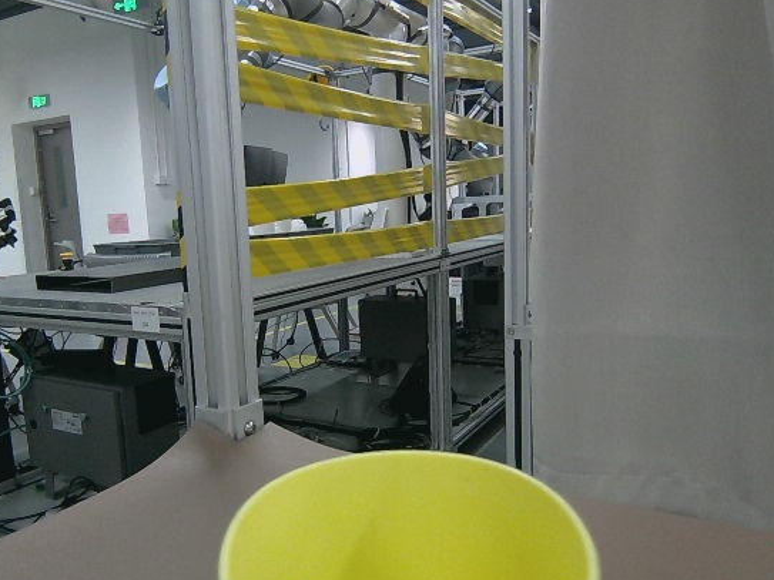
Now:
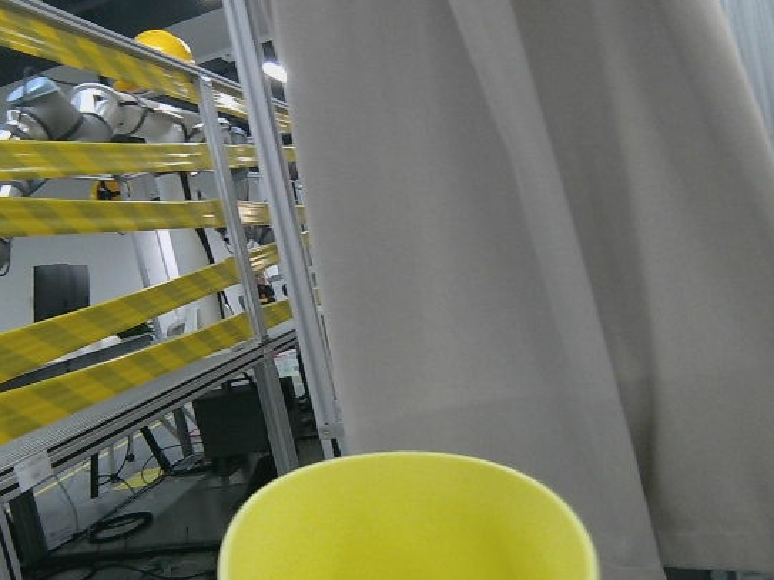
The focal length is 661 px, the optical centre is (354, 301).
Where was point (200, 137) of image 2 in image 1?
[422, 40]
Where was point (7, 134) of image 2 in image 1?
[256, 9]
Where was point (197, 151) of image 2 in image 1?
[417, 54]
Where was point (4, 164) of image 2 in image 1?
[255, 35]
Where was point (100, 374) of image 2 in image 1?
[300, 245]
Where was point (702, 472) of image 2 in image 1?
out of view
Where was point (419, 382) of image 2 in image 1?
[618, 302]
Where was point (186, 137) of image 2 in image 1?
[408, 38]
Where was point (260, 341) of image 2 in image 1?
[439, 252]
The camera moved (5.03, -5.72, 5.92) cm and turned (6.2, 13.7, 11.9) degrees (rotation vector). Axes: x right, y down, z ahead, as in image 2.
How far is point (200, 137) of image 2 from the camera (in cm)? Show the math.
Same point in image 1: (422, 40)
Lens distortion: small
Without the rotation = (422, 40) rotated by (-6.2, -13.7, -11.9) degrees = (218, 125)
Shift in x = 218 − 200 = 18 px
Pixels from centre = 218 − 354 = -136 px
Depth = (focal length × move right − pixels from centre × move ahead) ÷ shift = (661 × 5.03 − (-136) × 5.92) ÷ 18 = (3324.83 − (-805.12)) ÷ 18 = 4129.95 ÷ 18 = 229.4 cm
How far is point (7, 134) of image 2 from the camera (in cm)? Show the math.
Same point in image 1: (256, 9)
Lens distortion: small
Without the rotation = (256, 9) rotated by (-6.2, -13.7, -11.9) degrees = (39, 116)
Shift in x = 39 − 7 = 32 px
Pixels from centre = 39 − 354 = -315 px
Depth = (focal length × move right − pixels from centre × move ahead) ÷ shift = (661 × 5.03 − (-315) × 5.92) ÷ 32 = (3324.83 − (-1864.8)) ÷ 32 = 5189.63 ÷ 32 = 162.2 cm
